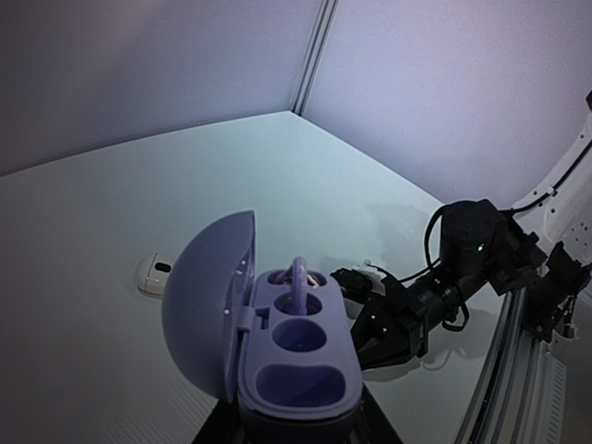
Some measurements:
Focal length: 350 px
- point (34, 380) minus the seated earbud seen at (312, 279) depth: 14.3 cm
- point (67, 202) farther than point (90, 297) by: 9.7 cm
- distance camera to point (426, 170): 84.0 cm
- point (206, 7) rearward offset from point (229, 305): 48.3 cm
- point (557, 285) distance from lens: 50.1 cm
